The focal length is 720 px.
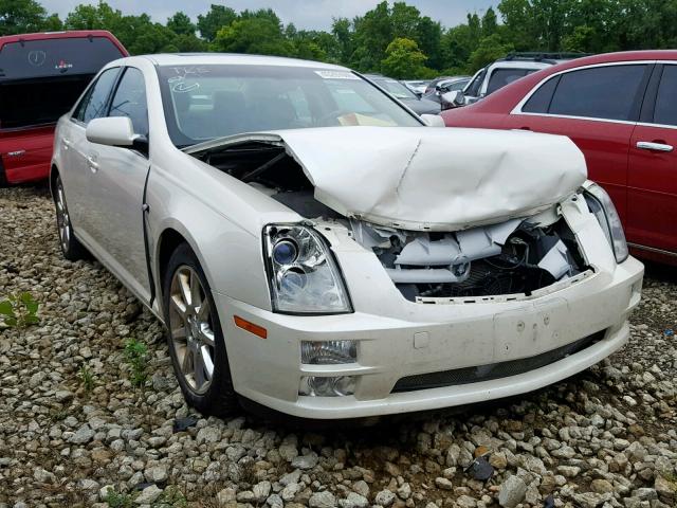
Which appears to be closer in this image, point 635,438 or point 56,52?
point 635,438

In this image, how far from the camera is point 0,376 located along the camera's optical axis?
11.7 feet

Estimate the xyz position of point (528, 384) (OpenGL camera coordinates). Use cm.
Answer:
(71, -49, -268)

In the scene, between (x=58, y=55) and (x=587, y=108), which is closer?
(x=587, y=108)

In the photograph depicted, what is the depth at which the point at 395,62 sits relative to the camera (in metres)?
71.1

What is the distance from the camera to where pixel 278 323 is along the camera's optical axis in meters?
2.41

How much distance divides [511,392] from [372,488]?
61cm

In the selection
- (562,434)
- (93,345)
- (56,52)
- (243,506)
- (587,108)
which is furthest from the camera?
(56,52)

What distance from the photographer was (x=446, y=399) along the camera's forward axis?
8.32 ft

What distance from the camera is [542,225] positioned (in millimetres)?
3014

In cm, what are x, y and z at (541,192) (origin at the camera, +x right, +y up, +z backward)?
(83, 25, -294)

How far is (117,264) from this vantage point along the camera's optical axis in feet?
13.3

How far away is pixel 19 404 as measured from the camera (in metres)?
3.23

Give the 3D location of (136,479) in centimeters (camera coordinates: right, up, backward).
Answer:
(-72, -81, -259)

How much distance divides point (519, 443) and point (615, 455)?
350mm

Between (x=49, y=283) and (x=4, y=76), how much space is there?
3.79 metres

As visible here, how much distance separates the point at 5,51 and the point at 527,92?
567 centimetres

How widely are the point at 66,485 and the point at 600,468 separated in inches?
76.7

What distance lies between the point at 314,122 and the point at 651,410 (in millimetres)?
2203

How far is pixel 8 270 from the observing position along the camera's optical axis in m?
5.34

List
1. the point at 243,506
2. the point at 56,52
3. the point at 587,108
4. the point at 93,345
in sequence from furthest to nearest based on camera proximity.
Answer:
1. the point at 56,52
2. the point at 587,108
3. the point at 93,345
4. the point at 243,506

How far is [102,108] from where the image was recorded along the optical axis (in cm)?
462

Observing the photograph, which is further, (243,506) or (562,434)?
(562,434)
